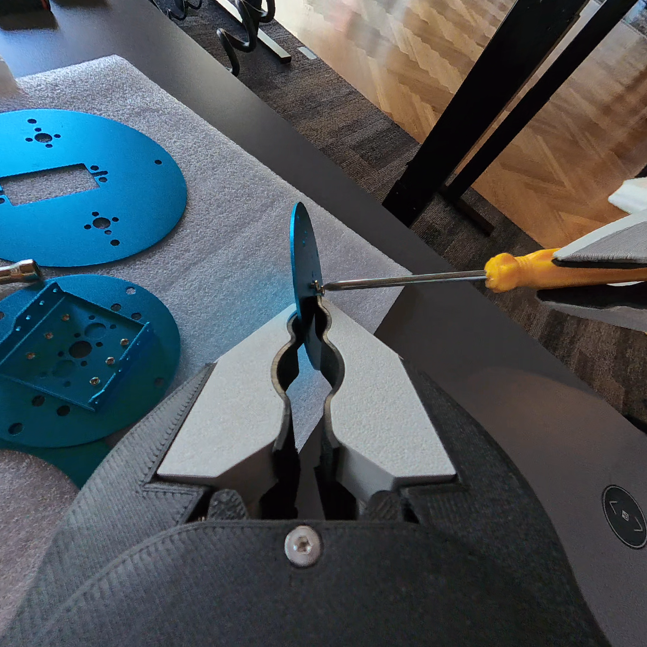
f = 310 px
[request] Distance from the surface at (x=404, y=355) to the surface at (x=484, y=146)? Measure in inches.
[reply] Roughly 63.2 in in a straight line.
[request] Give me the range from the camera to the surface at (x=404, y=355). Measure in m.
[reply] Looks like 0.200 m.
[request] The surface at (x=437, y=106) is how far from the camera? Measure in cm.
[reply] The depth is 213.0 cm.
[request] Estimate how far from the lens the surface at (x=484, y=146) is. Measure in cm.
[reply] About 142.4 cm.
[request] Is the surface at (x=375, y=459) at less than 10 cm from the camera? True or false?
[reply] True.
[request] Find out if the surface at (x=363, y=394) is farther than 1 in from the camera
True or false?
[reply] True.
